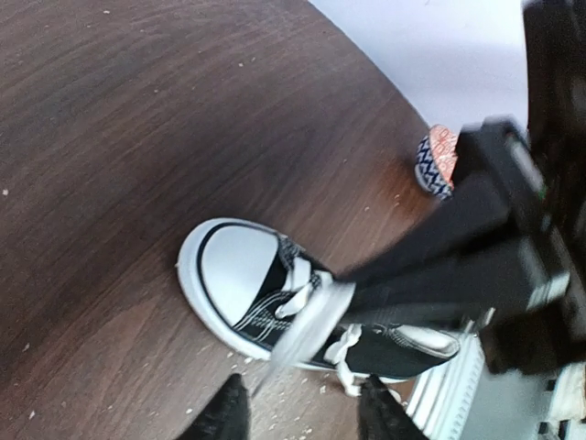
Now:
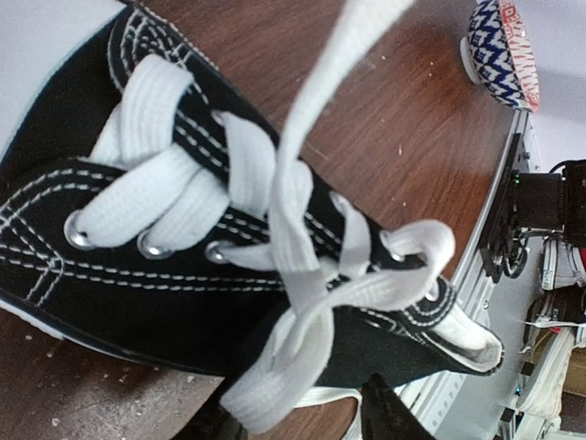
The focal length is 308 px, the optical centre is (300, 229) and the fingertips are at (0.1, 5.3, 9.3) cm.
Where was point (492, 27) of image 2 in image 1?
[428, 160]
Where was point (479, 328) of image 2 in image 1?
[438, 336]
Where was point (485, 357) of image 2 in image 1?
[449, 350]
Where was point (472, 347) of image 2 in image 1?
[439, 346]
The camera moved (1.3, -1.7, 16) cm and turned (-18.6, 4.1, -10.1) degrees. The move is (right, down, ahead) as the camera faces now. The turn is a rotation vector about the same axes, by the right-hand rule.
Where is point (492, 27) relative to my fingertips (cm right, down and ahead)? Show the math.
Match in image 1: (428, 160)
Lens distortion: too large to triangulate
Depth ~ 17.1 cm
Right of the camera ~ 14.7 cm
Down from the camera ~ -15.6 cm
From the fingertips = (right, down, depth) - fingertips = (14.7, -15.6, 17.1) - (0.1, 5.3, 9.3) = (14.6, -20.9, 7.8) cm
Would the fingertips close on that exact spot? no
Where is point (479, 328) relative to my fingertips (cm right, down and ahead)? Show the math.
Match in image 1: (438, 336)
Lens distortion: large, but it has little effect on this depth
Without the rotation = (438, 336) rotated by (18.6, -4.1, 10.1) degrees = (394, 249)
Disparity in x = 394 - 479 = -85 px
Pixels from centre = 394 - 300 = 94 px
Depth = (focal length * move right - pixels from centre * move ahead) / disparity = (308 * 1.3 - 94 * 16) / (-85) = (400.4 - 1504) / (-85) = -1103.6 / (-85) = 13.0 cm
Right of the camera ~ 8.9 cm
Down from the camera ~ 4.9 cm
From the fingertips = (right, down, depth) - fingertips = (8.9, 4.9, 13.0) - (0.1, 5.3, 9.3) = (8.8, -0.4, 3.7) cm
Would the fingertips close on that exact spot? no
